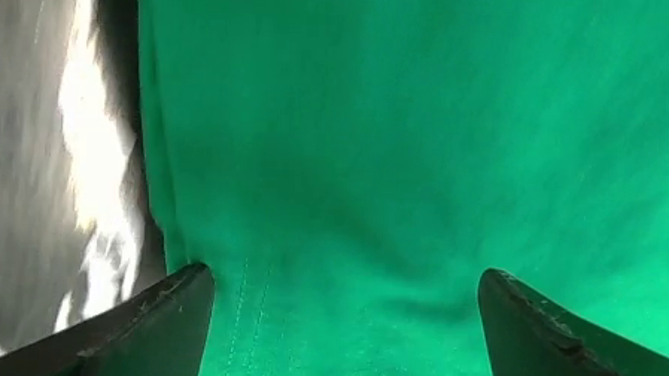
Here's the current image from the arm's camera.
gap fingertips the green cloth at pixel (435, 63):
5.9cm.
